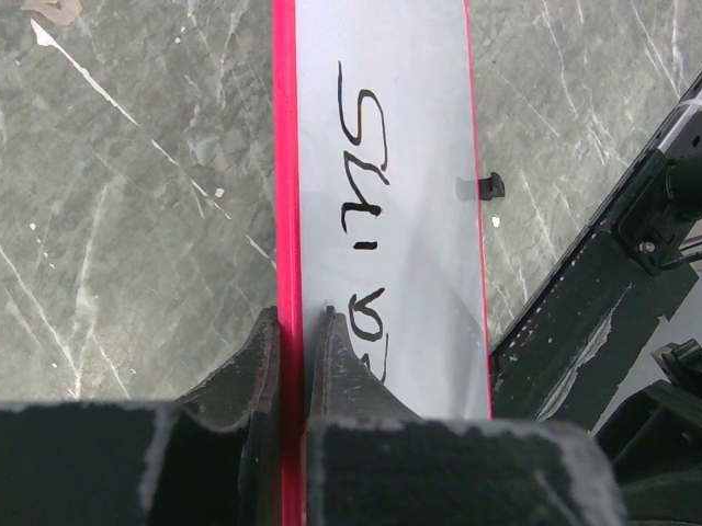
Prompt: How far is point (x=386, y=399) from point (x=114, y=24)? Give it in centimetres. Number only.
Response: 37.2

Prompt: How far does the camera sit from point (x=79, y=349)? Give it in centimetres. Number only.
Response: 31.0

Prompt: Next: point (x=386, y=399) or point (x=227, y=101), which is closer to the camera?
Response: point (x=386, y=399)

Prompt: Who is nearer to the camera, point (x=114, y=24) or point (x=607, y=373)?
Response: point (x=114, y=24)

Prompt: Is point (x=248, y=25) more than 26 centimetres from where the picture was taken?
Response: Yes

